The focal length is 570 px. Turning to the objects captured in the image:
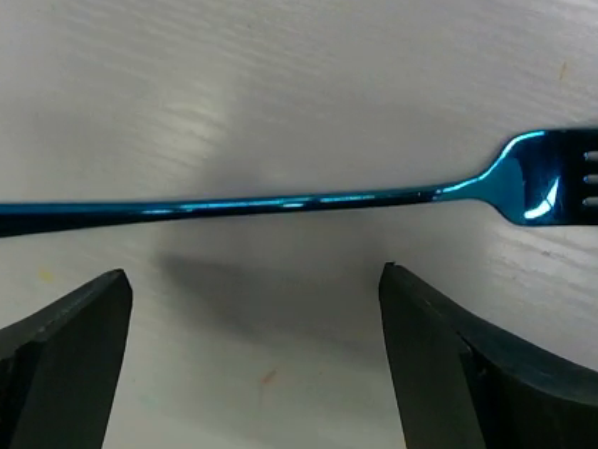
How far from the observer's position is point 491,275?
0.479 feet

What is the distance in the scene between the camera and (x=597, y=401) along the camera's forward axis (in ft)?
0.209

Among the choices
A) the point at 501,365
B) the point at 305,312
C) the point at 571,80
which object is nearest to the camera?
the point at 501,365

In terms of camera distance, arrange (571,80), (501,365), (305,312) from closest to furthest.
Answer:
1. (501,365)
2. (571,80)
3. (305,312)

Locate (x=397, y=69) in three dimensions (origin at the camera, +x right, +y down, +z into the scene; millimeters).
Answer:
(23, -36, 130)

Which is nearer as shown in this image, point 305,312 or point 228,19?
point 228,19

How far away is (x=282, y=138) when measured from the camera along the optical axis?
5.54 inches

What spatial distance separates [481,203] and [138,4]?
97mm

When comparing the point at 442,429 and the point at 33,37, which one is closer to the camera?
the point at 442,429

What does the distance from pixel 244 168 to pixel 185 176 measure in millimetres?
16

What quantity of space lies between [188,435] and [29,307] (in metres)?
0.065

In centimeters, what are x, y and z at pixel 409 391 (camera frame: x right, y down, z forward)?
(2.4, 3.6, 12.5)

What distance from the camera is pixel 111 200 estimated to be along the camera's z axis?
0.155 m

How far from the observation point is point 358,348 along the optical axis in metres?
0.160

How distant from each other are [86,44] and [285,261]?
0.251 ft

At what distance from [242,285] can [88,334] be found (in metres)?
0.051

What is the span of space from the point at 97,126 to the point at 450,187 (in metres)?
0.092

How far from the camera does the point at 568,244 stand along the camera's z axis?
0.459ft

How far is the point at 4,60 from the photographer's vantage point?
144 mm

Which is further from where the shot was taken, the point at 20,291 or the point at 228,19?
the point at 20,291

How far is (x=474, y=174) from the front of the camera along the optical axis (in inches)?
5.39

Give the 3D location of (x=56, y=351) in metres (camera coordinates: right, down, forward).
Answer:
(-0.043, 0.022, 0.098)

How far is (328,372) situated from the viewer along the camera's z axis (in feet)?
0.539
